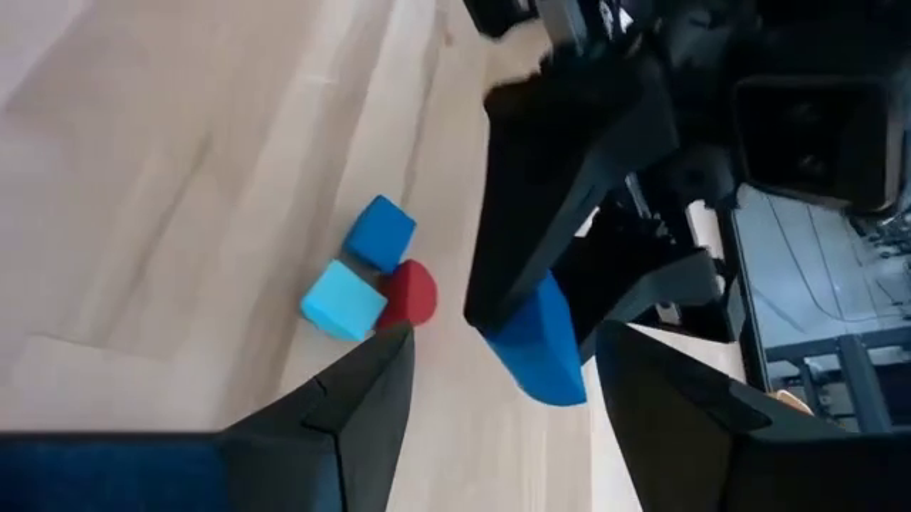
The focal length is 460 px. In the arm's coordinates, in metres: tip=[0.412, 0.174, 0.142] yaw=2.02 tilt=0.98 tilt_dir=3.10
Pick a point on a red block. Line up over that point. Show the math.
Red block: at (409, 286)
Where the gripper would land: (296, 411)
Error right in the image ≈ 0.044 m
Error up in the image ≈ 0.066 m
Image right, in the arm's axes = (cos(yaw), sin(yaw)) = (cos(2.02), sin(2.02)) = (-0.434, 0.901)
Image up, in the arm's axes = (-sin(yaw), cos(yaw)) = (-0.901, -0.434)
Move = error right · image right + error up · image up = 0.044 · (-0.434, 0.901) + 0.066 · (-0.901, -0.434) = (-0.079, 0.011) m
New position = tip + move = (0.412, 0.174) + (-0.079, 0.011) = (0.333, 0.185) m
Distance to move = √((-0.079)² + 0.011²) = 0.080 m
Lined up already (within 0.02 m)? 0.080 ≥ 0.02, so no
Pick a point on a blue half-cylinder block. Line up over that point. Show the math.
Blue half-cylinder block: at (533, 343)
Where the gripper would land: (296, 411)
Error right in the image ≈ 0.017 m
Error up in the image ≈ 0.003 m
Image right, in the arm's axes = (cos(yaw), sin(yaw)) = (cos(2.02), sin(2.02)) = (-0.434, 0.901)
Image up, in the arm's axes = (-sin(yaw), cos(yaw)) = (-0.901, -0.434)
Move = error right · image right + error up · image up = 0.017 · (-0.434, 0.901) + 0.003 · (-0.901, -0.434) = (-0.010, 0.014) m
New position = tip + move = (0.412, 0.174) + (-0.010, 0.014) = (0.402, 0.188) m
Distance to move = √((-0.010)² + 0.014²) = 0.017 m
Lined up already (within 0.02 m)? 0.017 < 0.02, so yes
